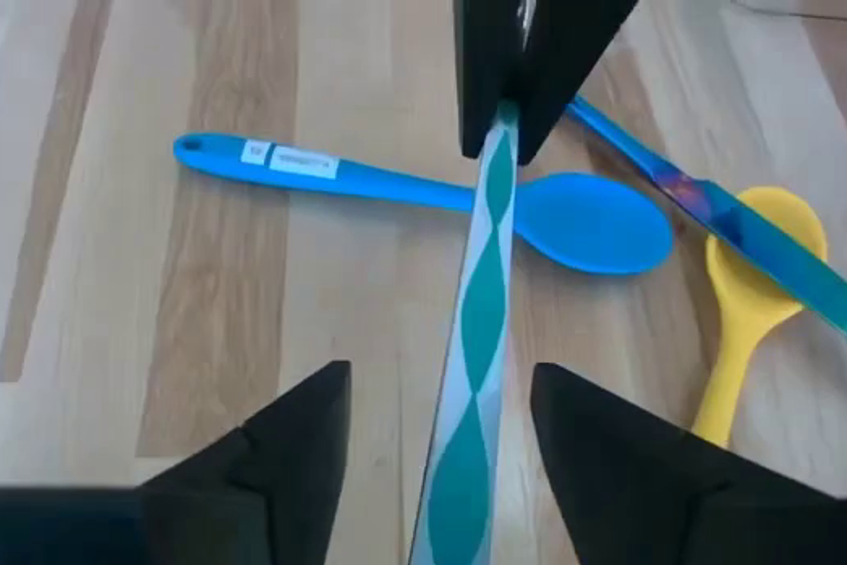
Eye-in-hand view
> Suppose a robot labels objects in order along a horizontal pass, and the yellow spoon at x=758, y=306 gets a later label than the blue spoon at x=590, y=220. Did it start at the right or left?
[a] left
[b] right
a
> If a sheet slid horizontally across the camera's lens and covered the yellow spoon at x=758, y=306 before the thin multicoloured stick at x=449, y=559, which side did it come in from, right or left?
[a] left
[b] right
b
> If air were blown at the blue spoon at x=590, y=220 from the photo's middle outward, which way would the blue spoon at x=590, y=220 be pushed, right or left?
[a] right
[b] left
a
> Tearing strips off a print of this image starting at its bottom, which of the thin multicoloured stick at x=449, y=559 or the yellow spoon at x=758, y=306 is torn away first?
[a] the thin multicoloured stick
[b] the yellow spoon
a
